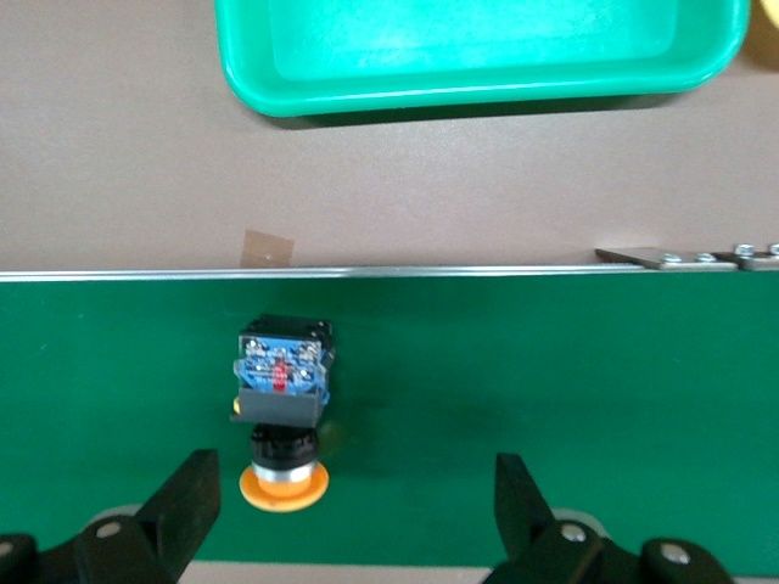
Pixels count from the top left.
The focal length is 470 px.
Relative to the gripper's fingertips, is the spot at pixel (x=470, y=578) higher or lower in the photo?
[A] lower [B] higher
A
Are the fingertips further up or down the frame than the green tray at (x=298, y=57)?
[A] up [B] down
B
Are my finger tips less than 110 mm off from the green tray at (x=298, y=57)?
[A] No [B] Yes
A
